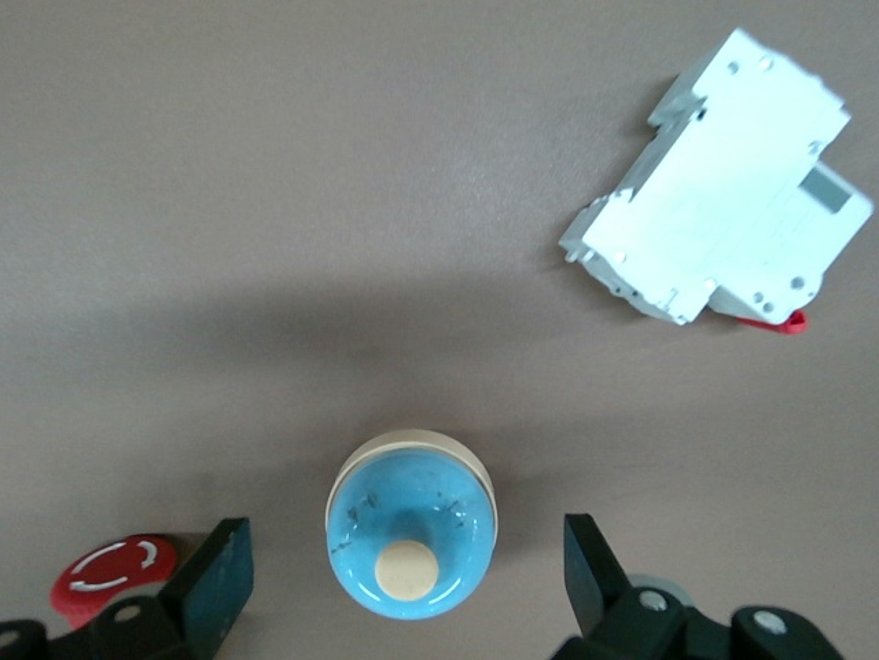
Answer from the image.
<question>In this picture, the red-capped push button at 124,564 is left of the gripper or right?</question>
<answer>left</answer>
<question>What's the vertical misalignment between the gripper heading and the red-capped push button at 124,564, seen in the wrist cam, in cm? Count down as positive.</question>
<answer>+2.6</answer>
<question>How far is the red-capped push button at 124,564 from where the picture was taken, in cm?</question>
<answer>18.9</answer>
